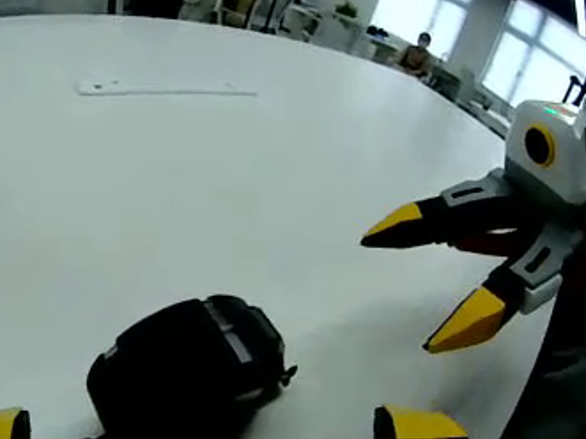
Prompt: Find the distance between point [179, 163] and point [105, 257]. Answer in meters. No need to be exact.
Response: Approximately 0.15 meters.

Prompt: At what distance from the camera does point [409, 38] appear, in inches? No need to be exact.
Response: Approximately 212 inches.

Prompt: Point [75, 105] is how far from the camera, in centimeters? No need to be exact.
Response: Approximately 39 centimeters.

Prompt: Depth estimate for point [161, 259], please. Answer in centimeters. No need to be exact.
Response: Approximately 26 centimeters.

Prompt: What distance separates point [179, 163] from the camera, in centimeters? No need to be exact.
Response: Approximately 36 centimeters.

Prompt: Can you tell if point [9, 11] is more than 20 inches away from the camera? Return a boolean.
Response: True

